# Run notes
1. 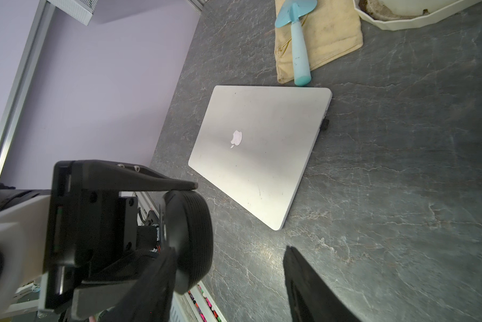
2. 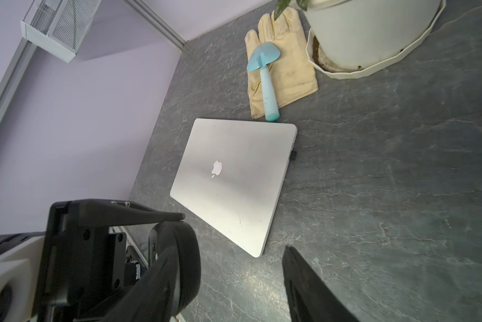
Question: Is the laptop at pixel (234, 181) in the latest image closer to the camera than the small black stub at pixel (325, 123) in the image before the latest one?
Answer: No

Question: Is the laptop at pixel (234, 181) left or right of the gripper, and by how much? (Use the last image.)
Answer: Right by 0.9 centimetres

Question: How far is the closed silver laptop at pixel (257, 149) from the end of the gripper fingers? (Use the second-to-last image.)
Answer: 24.8 centimetres

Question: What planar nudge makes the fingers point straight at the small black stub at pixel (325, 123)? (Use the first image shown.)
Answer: Right by 13.9 centimetres / up by 0.8 centimetres

